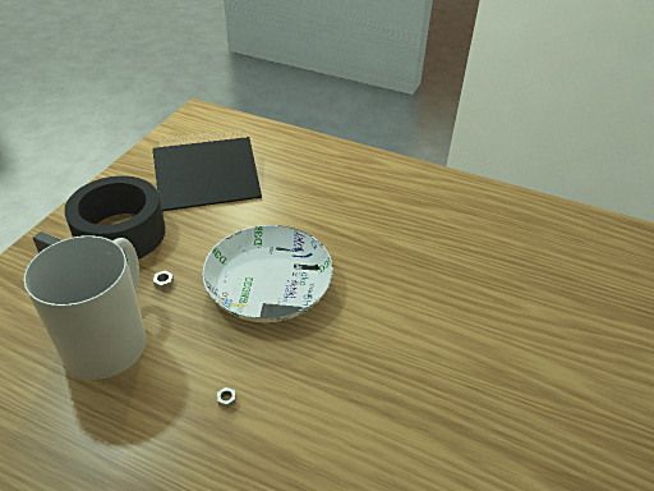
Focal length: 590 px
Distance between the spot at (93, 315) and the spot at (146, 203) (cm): 21
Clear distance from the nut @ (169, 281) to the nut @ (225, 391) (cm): 15
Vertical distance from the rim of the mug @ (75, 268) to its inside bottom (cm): 11
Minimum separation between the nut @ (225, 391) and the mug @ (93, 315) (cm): 9
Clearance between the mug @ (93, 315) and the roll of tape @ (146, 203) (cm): 5
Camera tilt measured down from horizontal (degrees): 43
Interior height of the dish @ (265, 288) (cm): 2
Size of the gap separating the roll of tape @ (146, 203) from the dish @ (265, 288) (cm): 8
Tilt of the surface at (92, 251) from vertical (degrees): 0
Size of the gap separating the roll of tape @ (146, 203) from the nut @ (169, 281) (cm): 4
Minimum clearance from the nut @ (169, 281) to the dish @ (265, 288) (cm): 4
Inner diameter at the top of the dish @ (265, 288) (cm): 14
